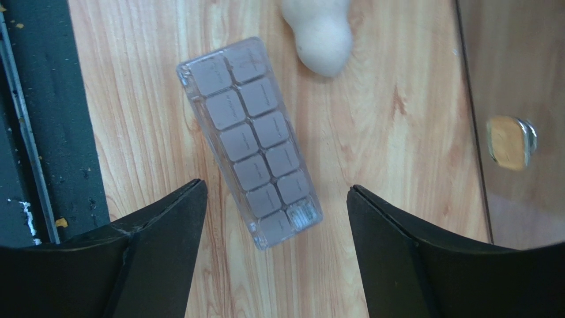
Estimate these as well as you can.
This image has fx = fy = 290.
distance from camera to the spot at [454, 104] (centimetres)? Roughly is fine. 23 cm
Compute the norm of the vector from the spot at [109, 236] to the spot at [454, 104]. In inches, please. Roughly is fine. 10 in
